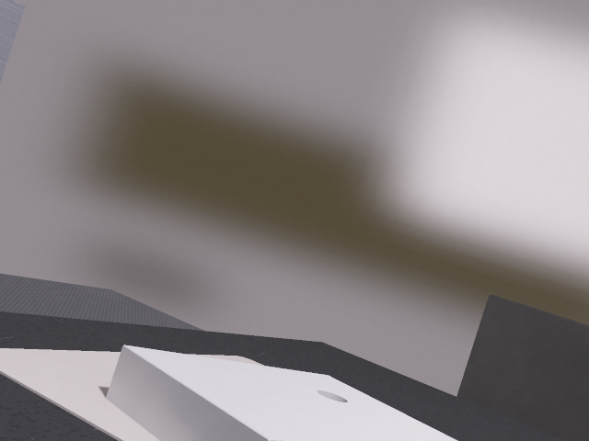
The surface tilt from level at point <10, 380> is 6 deg.
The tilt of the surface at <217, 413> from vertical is 1 deg.
